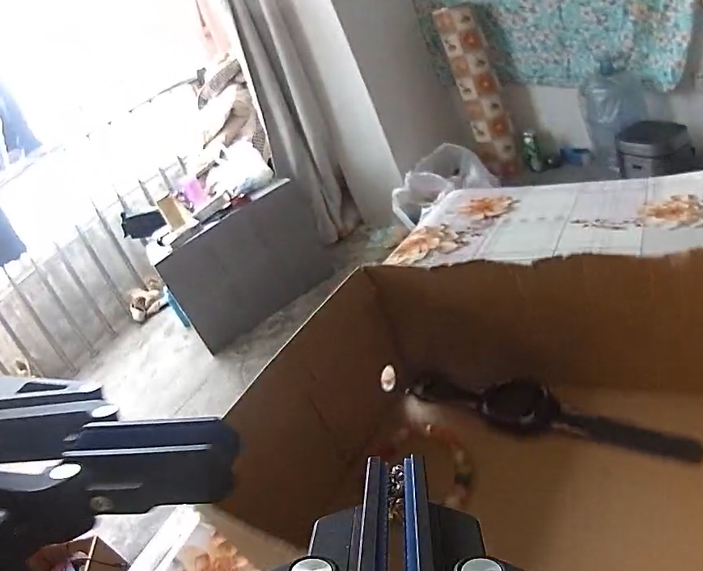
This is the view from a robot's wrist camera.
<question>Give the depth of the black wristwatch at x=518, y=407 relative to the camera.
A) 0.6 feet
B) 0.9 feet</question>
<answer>B</answer>
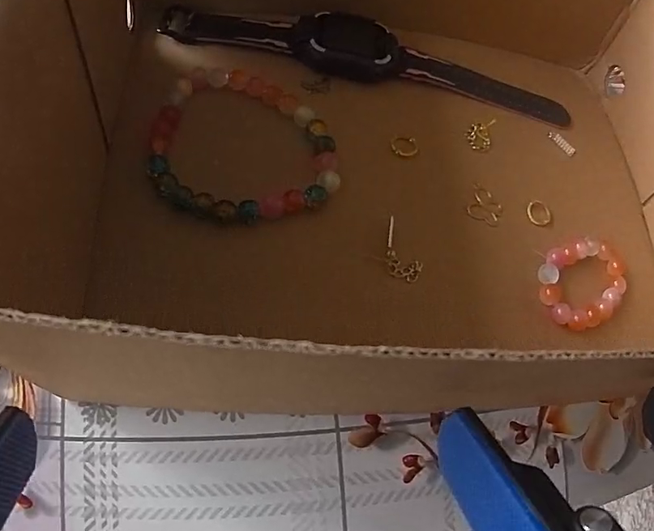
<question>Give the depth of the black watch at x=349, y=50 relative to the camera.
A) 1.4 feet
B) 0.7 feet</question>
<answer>B</answer>
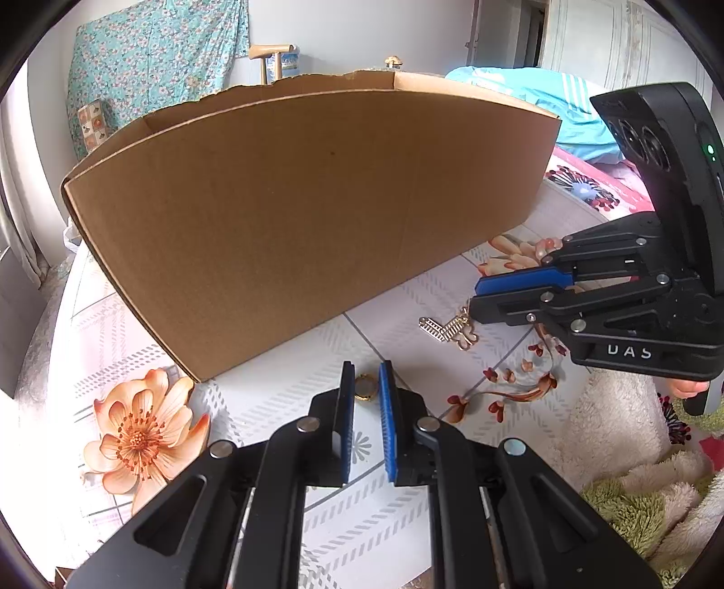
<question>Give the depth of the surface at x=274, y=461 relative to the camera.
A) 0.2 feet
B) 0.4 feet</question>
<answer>A</answer>
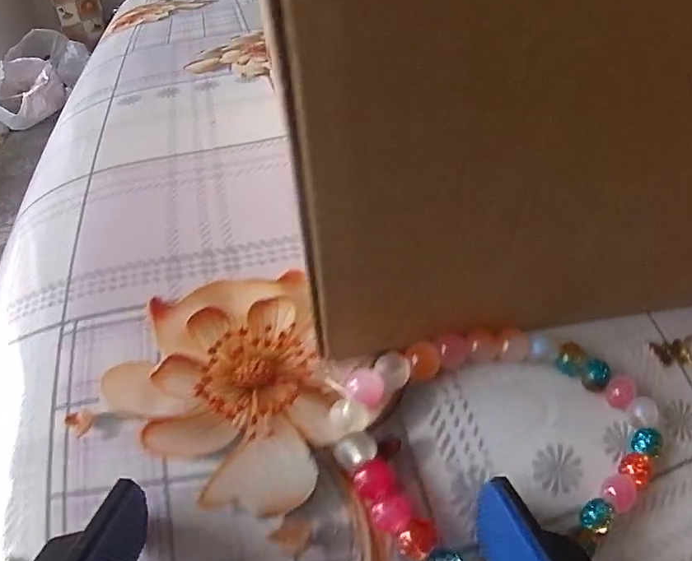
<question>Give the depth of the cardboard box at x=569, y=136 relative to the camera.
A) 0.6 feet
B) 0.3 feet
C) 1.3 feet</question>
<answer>B</answer>
